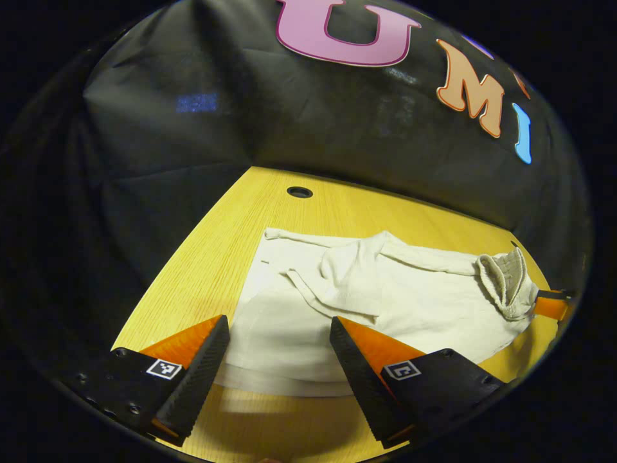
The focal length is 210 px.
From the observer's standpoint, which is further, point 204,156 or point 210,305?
point 204,156

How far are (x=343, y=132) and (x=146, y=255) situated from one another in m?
0.683

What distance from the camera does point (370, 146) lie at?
43.1cm

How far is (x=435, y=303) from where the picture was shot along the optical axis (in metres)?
0.189

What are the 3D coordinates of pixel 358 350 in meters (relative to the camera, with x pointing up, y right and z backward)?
(-0.073, 0.030, -0.093)

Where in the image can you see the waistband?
(506, 282)

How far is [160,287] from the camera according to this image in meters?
0.143

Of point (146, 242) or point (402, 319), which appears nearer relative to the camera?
point (402, 319)

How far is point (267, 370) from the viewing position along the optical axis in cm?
10.8

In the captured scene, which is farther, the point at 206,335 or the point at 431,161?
the point at 431,161

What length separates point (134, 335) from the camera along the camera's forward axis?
0.094 meters

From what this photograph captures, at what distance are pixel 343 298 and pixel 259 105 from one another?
17.24 inches

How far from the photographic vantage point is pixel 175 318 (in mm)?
124

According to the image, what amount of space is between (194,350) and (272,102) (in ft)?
1.550

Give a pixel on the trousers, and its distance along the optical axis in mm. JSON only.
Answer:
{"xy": [284, 334], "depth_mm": 137}

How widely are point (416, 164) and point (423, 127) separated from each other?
0.382ft

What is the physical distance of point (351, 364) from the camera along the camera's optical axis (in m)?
0.093

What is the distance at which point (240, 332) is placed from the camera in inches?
5.14

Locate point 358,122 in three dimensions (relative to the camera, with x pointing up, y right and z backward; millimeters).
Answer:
(271, 119, -388)
